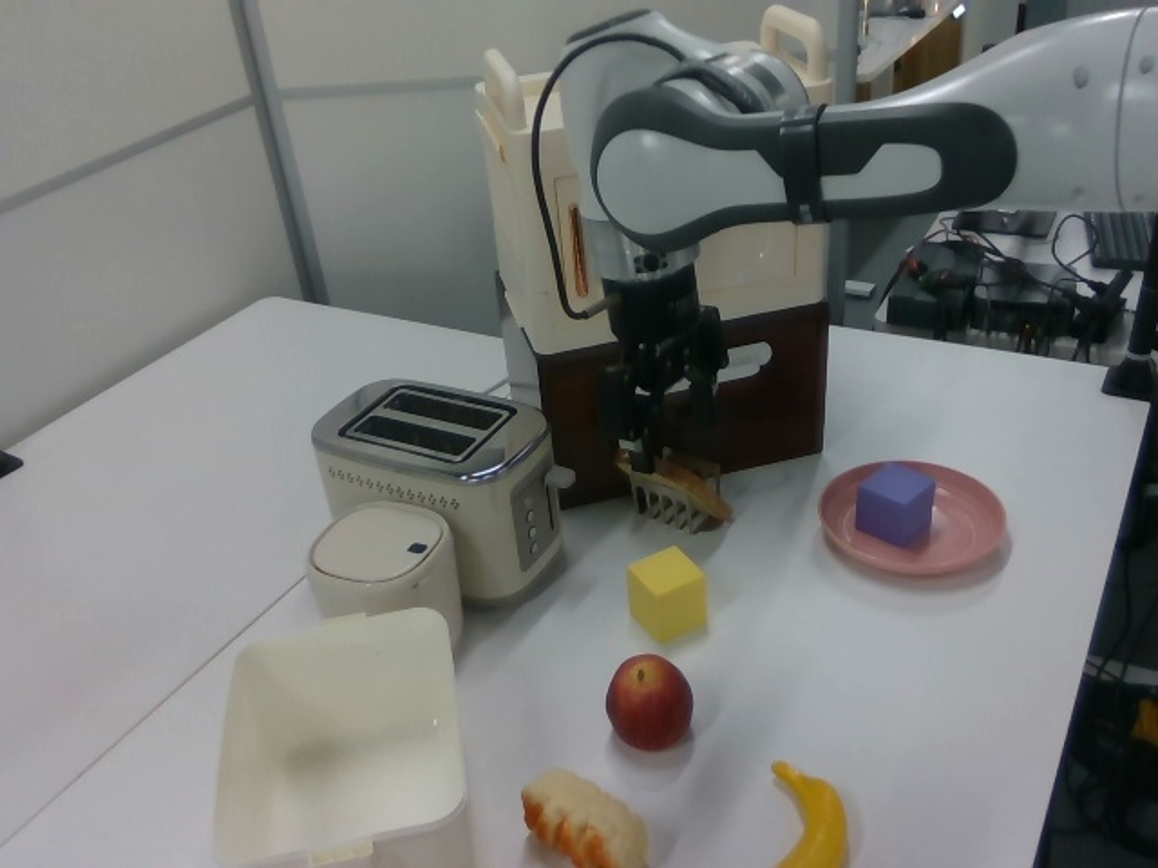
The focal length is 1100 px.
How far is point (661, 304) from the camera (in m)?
0.842
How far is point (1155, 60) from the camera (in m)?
0.566
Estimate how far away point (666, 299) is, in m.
0.840
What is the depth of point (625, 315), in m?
0.853
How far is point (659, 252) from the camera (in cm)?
81.6
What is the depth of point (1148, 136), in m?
0.571
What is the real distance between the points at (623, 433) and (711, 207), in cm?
24.2
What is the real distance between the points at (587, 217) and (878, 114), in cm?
26.6
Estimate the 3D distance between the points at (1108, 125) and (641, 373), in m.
0.386
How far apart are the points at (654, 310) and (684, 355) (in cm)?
6.7
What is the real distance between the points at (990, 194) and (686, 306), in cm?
28.6
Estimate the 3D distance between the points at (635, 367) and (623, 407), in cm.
3.5
